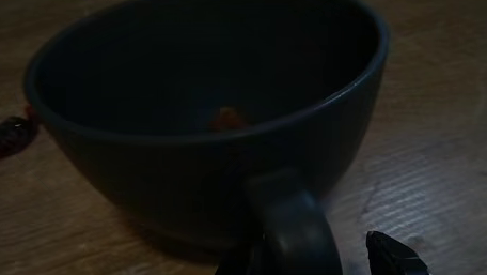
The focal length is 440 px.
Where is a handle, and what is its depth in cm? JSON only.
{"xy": [294, 244], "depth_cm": 9.1}
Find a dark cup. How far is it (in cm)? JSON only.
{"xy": [203, 100], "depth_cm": 17.7}
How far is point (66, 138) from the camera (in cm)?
10.1
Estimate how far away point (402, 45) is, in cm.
26.5
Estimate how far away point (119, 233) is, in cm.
16.2
